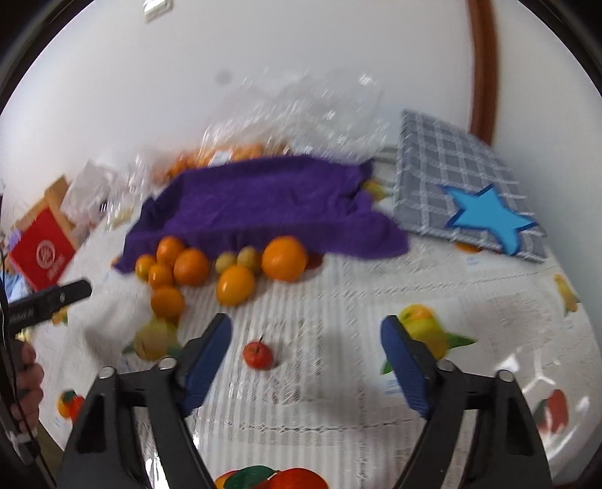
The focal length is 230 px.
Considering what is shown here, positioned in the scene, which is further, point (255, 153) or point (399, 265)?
point (255, 153)

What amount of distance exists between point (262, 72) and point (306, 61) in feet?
0.346

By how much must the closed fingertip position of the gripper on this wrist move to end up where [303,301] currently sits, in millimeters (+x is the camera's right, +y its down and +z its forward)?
(-3, 5, 80)

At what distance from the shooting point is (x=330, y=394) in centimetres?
14.3

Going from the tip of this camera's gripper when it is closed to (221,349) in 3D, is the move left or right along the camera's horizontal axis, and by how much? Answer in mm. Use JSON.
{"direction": "left", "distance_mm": 38}

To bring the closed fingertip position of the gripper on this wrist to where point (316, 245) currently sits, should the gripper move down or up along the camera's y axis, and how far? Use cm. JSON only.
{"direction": "up", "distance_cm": 4.7}

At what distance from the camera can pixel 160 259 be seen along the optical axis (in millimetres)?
232

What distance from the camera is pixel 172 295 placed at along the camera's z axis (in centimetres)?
19.6

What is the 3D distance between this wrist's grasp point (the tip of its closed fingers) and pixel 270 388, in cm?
7.0

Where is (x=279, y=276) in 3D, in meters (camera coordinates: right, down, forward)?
(-0.024, 0.019, 0.213)

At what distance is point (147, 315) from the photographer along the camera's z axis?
20.4cm

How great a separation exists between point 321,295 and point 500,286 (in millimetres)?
201

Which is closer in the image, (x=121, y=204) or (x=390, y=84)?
(x=121, y=204)

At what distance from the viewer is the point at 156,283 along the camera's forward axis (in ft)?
0.701

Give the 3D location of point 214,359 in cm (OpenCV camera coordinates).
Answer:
(-3.8, 4.4, 8.5)

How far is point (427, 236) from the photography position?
24.9 centimetres

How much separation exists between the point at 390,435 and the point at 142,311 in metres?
0.266

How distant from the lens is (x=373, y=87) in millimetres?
284

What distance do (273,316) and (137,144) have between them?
2.318 ft

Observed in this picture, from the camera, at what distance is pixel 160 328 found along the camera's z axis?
0.191m

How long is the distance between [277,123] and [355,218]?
1.137 ft

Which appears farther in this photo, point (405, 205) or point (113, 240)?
point (113, 240)

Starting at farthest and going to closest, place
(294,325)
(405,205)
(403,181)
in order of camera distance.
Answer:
1. (403,181)
2. (405,205)
3. (294,325)

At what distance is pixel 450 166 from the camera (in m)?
0.319

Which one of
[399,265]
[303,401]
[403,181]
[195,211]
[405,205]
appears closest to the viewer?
[303,401]

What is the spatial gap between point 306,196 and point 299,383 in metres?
0.256

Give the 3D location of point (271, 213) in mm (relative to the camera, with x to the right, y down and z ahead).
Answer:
(-47, -57, 307)
